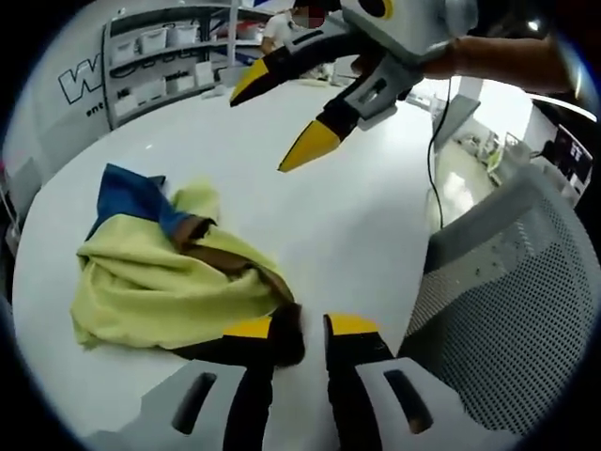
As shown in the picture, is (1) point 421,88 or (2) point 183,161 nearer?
(2) point 183,161

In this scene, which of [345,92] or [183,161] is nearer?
[345,92]

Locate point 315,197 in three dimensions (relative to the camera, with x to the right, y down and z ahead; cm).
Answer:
(1.4, -3.4, 24.6)

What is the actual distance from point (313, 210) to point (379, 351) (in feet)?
0.586

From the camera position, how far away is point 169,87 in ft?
4.799

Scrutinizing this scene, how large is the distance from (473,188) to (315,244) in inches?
124.97

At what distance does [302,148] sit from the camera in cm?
13.3

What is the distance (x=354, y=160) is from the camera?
0.333m

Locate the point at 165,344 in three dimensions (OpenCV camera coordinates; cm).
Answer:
(-9.4, 8.1, 9.3)

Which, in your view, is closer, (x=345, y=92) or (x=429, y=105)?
(x=345, y=92)

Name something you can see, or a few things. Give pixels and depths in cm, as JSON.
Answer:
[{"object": "round white table", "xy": [357, 216], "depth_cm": 23.0}]

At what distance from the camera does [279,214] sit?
0.722 ft

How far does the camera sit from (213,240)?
6.62 inches

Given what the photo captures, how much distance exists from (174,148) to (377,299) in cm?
43.9

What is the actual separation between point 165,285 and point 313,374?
0.127 m

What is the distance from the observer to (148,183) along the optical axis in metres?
0.157

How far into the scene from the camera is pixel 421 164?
1.213 feet

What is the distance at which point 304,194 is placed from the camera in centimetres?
24.8
